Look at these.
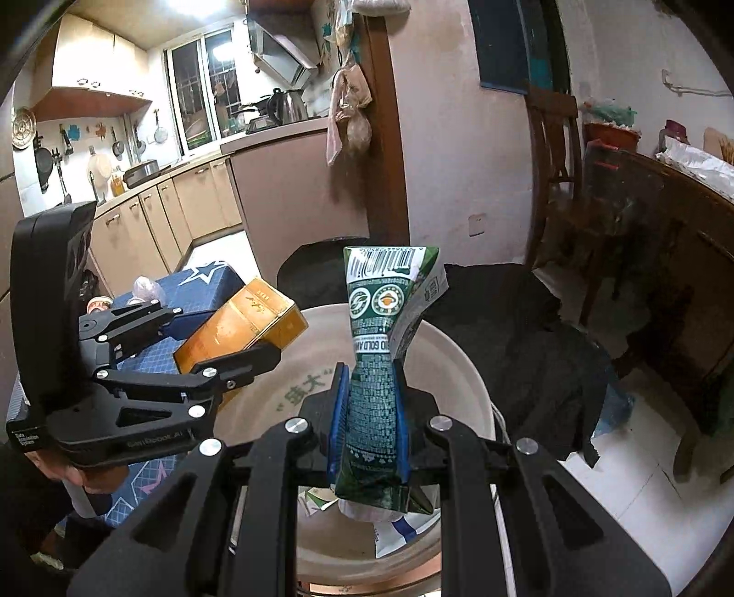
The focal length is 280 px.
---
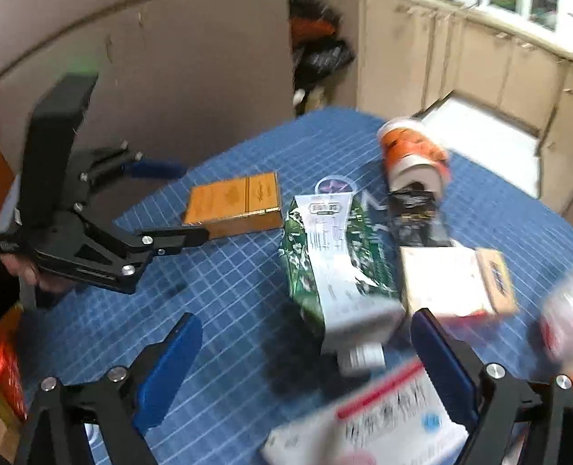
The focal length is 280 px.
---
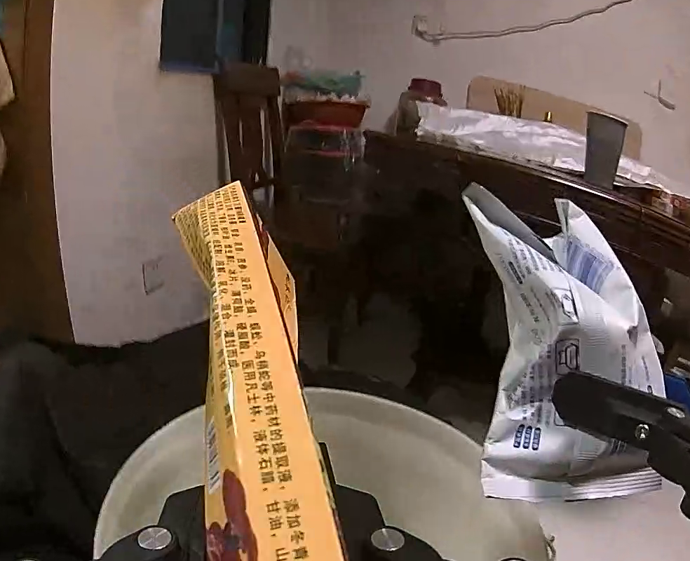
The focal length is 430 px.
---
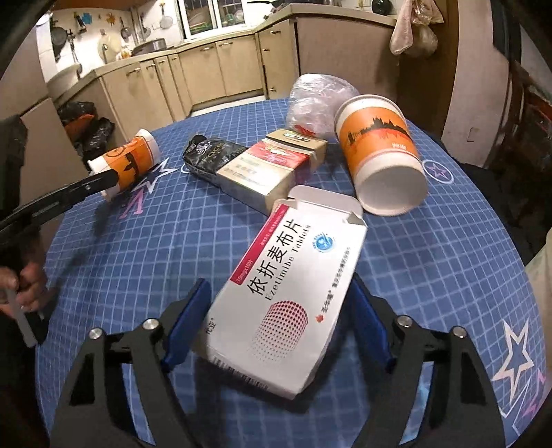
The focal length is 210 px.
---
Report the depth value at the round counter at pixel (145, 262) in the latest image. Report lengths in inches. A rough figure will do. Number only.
6

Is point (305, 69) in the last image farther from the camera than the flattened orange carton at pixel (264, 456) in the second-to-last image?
Yes

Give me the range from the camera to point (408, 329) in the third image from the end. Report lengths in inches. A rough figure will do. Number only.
7

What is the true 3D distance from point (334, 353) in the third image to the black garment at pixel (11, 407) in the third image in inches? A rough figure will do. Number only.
38

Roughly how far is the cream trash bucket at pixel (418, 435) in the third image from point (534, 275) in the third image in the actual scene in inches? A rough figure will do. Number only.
7

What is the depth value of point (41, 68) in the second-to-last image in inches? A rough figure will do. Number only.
23

